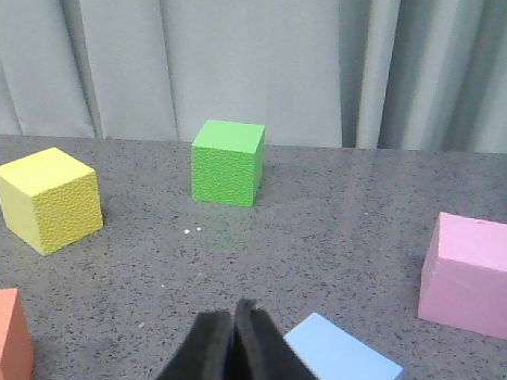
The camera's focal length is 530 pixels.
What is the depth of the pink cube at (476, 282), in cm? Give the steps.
Physical size ≈ 8.2 cm
Endpoints: (465, 329), (492, 222)
Size in pixels = √((492 - 465)² + (329 - 222)²) = 110 px
Depth = focal length × physical size / size in pixels = 530 × 8.2 / 110 = 39.5 cm
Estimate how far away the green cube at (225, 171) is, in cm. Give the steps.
Physical size ≈ 8.2 cm
Endpoints: (222, 202), (231, 121)
Size in pixels = √((231 - 222)² + (202 - 121)²) = 81 px
Depth = focal length × physical size / size in pixels = 530 × 8.2 / 81 = 53.7 cm
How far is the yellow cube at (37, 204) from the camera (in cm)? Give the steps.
Physical size ≈ 8.8 cm
Endpoints: (3, 217), (97, 184)
Size in pixels = √((97 - 3)² + (217 - 184)²) = 100 px
Depth = focal length × physical size / size in pixels = 530 × 8.8 / 100 = 46.6 cm
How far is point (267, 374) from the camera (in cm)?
8.9
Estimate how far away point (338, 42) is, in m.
0.57
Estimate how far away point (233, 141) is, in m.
0.50
